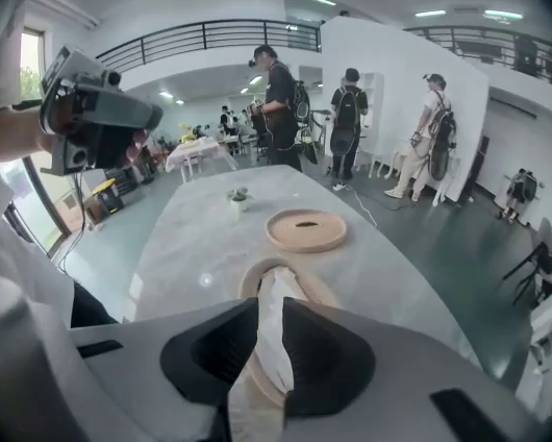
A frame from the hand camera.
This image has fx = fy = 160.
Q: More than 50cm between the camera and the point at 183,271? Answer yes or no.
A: no
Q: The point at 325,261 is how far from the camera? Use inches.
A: I'd estimate 13.5in.
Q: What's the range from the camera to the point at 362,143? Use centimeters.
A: 276.8cm, roughly.
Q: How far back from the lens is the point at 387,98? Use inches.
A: 81.1in from the camera.
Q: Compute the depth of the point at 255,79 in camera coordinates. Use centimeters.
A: The depth is 379.2cm.
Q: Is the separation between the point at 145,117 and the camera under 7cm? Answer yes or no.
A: no
